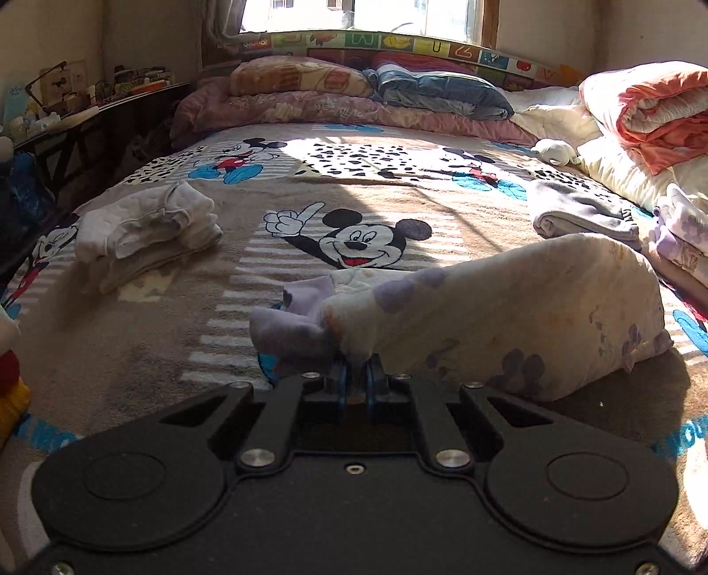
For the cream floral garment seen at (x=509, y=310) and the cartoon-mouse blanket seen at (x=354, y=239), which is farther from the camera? cartoon-mouse blanket
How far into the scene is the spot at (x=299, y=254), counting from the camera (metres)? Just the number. 0.397
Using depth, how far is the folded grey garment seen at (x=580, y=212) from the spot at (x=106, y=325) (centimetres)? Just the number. 72.3
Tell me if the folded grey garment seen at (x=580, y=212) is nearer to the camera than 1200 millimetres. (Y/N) Y.
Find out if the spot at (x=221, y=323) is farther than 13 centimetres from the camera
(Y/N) Y.
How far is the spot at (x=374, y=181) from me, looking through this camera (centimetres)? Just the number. 59.6
